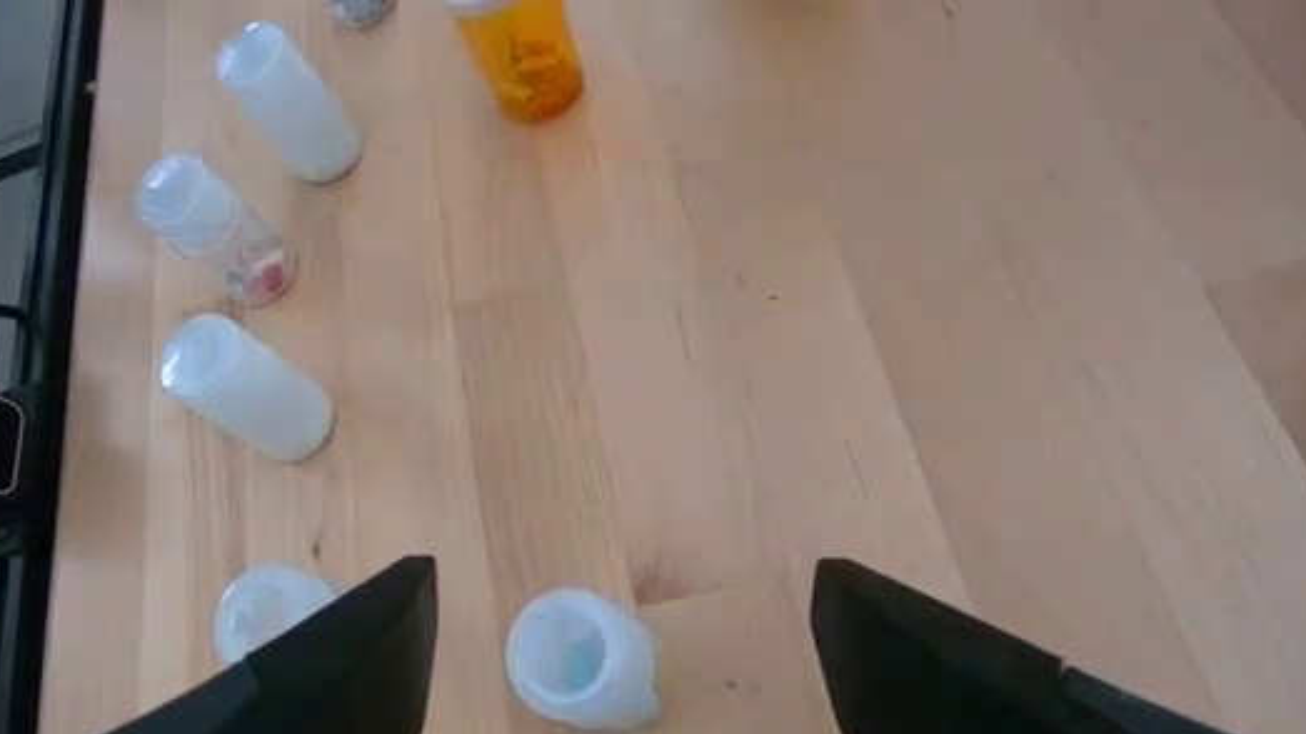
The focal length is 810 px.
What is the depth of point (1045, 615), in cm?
22.4
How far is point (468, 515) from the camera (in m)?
0.285
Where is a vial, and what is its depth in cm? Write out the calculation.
Position in the image: (193, 210)
Edges: (151, 171), (279, 293)
Span in the image = √((279 - 151)² + (293 - 171)²) = 177 px
Actual span ≈ 6.6 cm
Depth = focal length × actual span / span in the image = 810 × 6.6 / 177 = 30.2 cm
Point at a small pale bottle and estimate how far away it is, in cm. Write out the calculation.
Position in the image: (288, 98)
Edges: (261, 127), (320, 81)
Span in the image = √((320 - 261)² + (127 - 81)²) = 75 px
Actual span ≈ 3.0 cm
Depth = focal length × actual span / span in the image = 810 × 3.0 / 75 = 32.4 cm
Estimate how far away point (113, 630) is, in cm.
31.2
